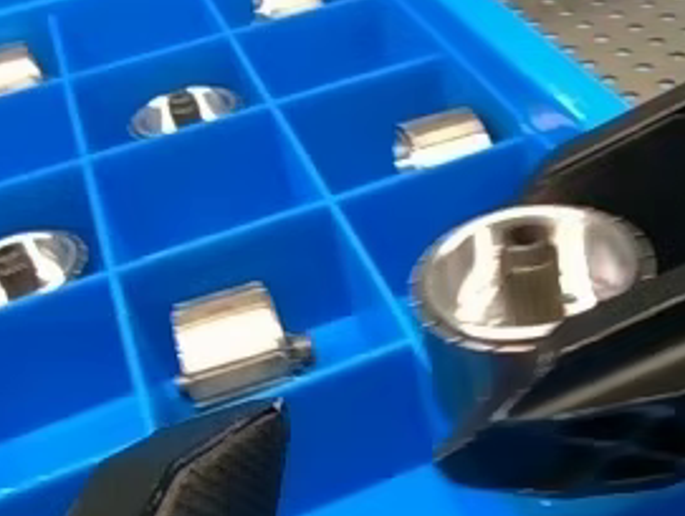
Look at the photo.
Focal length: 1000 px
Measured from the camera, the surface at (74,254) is 265 mm away.
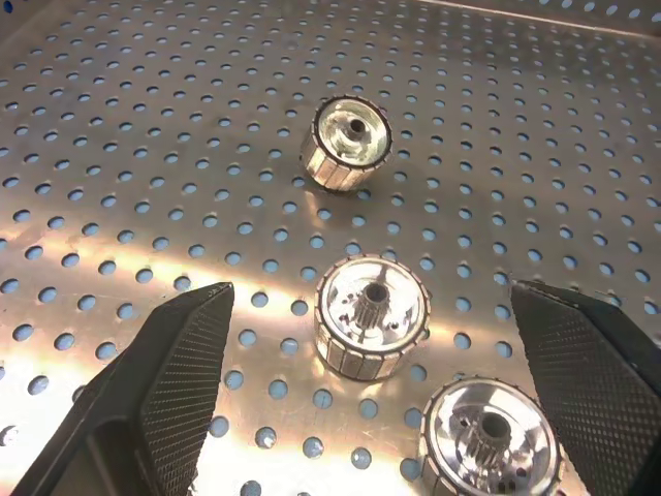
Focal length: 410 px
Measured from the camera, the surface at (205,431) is 82 mm away.
